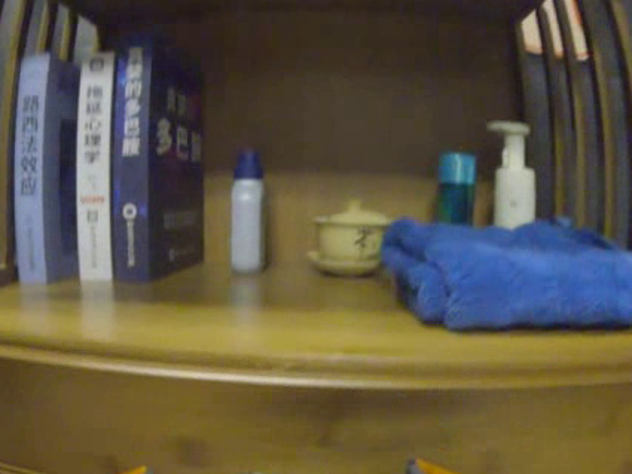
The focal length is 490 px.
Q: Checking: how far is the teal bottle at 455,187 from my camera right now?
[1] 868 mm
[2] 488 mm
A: [2] 488 mm
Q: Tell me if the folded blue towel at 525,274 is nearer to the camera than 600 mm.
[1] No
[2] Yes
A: [2] Yes
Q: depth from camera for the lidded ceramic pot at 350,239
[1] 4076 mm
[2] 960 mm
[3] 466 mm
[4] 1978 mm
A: [3] 466 mm
